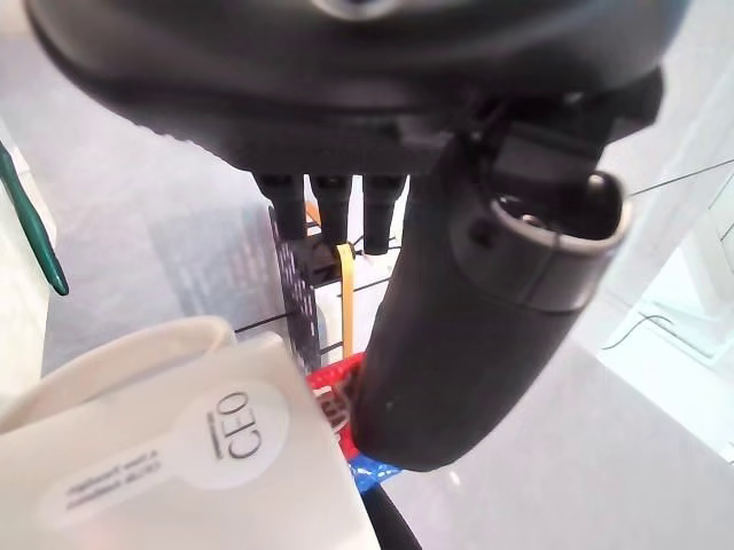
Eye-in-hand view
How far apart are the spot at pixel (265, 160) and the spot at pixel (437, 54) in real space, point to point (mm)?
36
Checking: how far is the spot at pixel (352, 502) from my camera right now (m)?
0.078
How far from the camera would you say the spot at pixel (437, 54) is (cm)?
4.5
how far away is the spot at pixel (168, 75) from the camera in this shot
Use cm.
4.8
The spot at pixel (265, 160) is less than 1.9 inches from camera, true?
no
